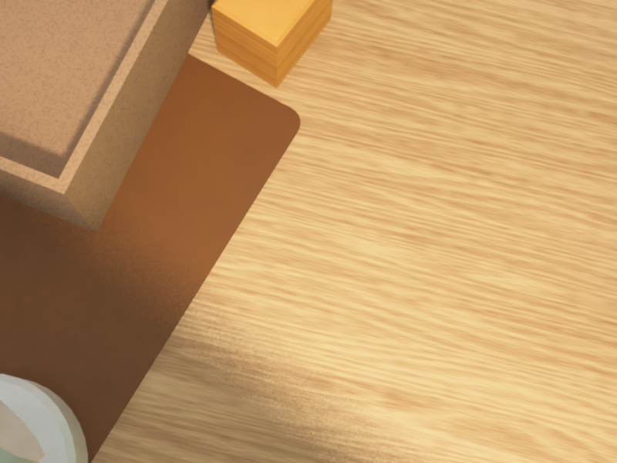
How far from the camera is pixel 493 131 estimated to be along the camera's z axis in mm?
504

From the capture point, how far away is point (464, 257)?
475 mm

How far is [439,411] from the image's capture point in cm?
44.3

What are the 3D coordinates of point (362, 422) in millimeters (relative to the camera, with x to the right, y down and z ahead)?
(34, 121, 439)

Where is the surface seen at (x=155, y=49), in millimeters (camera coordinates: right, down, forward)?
(-99, -117, 444)

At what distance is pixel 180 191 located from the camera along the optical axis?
47.6cm

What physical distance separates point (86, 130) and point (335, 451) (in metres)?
0.248

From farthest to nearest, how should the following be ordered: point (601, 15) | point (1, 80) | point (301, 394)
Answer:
point (601, 15), point (1, 80), point (301, 394)

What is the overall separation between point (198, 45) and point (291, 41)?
8.3 cm

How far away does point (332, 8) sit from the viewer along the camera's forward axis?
510 millimetres

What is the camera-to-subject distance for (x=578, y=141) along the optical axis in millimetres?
505

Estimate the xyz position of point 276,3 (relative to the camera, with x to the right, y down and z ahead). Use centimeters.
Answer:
(-2.1, -15.1, 45.8)

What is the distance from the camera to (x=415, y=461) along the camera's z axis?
433mm

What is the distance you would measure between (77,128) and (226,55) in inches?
4.68

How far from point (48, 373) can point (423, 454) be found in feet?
0.794

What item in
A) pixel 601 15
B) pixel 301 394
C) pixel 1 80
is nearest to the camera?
pixel 301 394

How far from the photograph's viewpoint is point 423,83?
1.682ft

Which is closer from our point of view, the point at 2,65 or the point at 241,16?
the point at 241,16

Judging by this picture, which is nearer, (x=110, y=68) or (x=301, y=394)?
(x=301, y=394)

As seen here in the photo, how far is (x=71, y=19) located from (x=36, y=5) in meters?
0.029

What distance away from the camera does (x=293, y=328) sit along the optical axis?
454mm

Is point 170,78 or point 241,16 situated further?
point 170,78

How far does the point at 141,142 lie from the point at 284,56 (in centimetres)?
11.6
